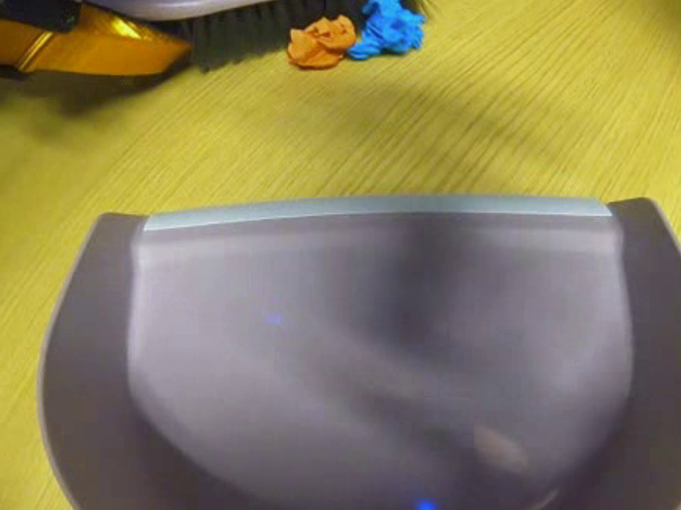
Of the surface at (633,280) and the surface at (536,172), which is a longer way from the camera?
The surface at (536,172).
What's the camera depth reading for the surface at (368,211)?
It's about 18.8 centimetres away.
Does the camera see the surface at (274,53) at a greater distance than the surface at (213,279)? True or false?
True
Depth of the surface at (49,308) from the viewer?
21.2 centimetres.
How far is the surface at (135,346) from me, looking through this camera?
Estimated at 17.8 centimetres.
